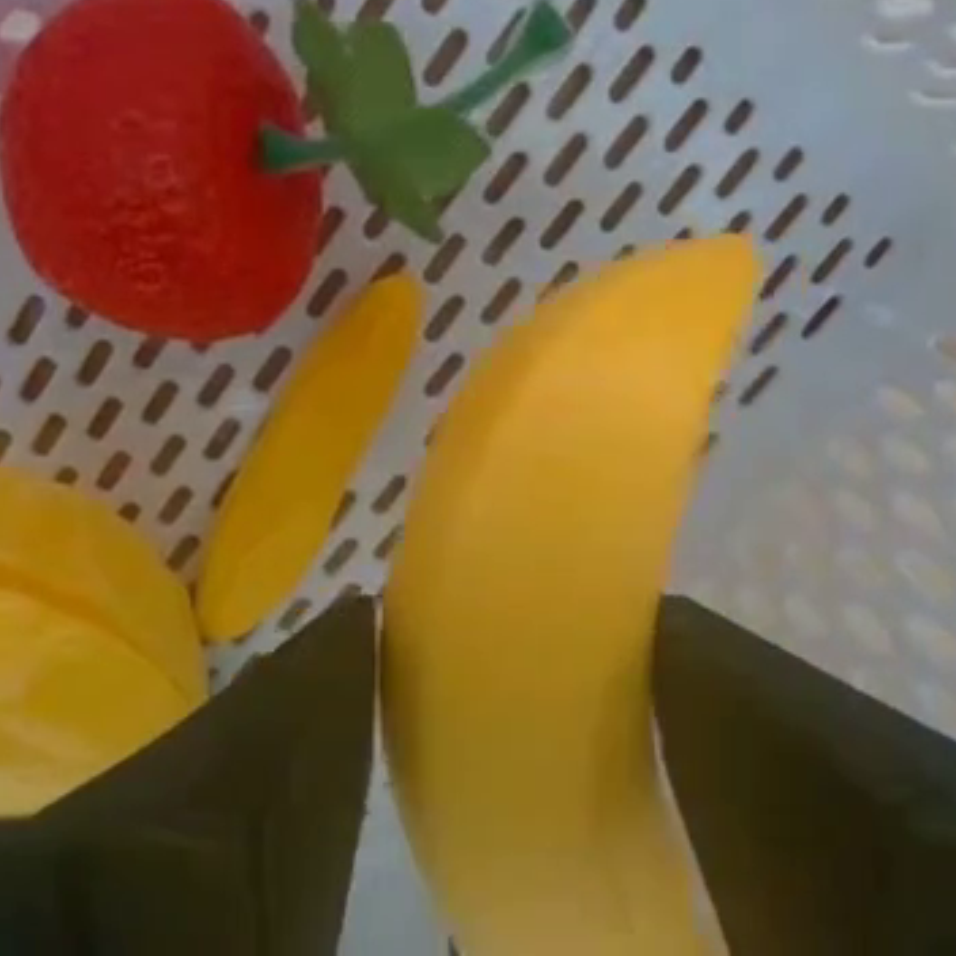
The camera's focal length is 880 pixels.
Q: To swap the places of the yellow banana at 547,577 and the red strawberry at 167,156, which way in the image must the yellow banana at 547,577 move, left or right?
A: Left.
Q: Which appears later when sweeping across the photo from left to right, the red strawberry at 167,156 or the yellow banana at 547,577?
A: The yellow banana.
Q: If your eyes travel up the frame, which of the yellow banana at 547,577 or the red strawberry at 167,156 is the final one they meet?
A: The red strawberry.
